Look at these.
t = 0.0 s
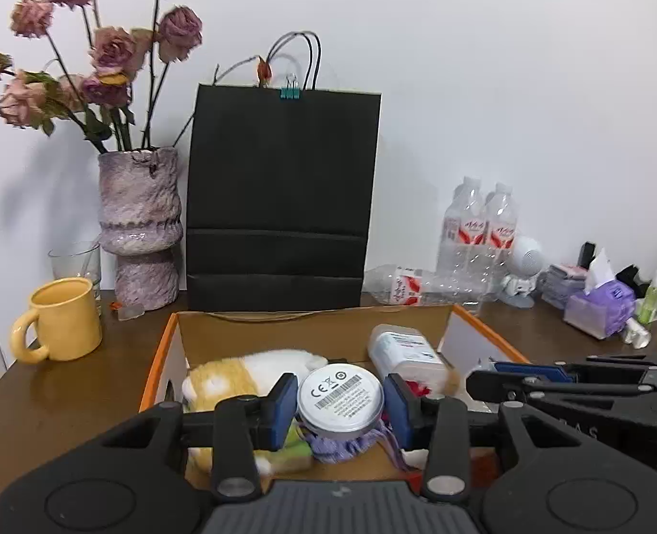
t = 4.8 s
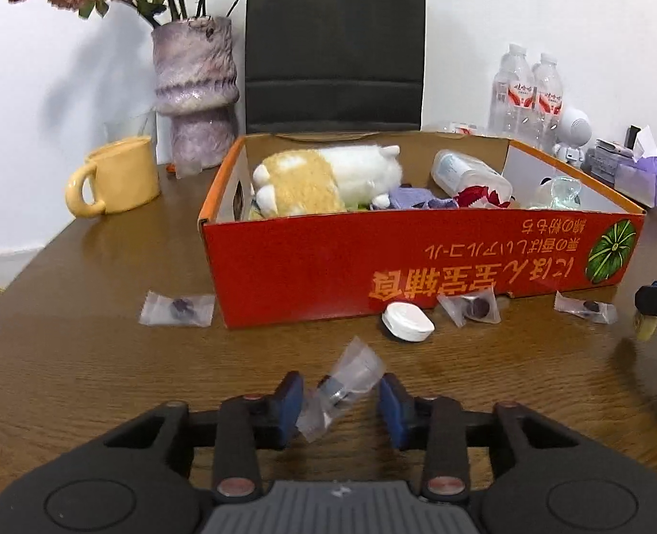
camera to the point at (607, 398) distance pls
around 14.9 cm
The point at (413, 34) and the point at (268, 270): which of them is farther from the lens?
the point at (413, 34)
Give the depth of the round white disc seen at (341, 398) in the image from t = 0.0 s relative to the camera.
around 14.3 cm
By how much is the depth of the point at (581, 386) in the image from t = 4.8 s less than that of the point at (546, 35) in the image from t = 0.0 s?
37.2 cm
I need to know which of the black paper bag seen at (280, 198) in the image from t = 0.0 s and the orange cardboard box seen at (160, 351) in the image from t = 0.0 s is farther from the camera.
the black paper bag
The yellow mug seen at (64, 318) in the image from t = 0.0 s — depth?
around 34.0 cm
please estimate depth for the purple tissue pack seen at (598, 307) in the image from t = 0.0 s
around 48.8 cm
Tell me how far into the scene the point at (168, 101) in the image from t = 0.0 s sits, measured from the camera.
around 50.6 cm
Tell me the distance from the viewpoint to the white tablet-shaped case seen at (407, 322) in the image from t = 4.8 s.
around 19.3 cm
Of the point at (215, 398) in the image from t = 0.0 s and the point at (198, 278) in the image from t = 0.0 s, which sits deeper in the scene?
the point at (198, 278) in the image from t = 0.0 s
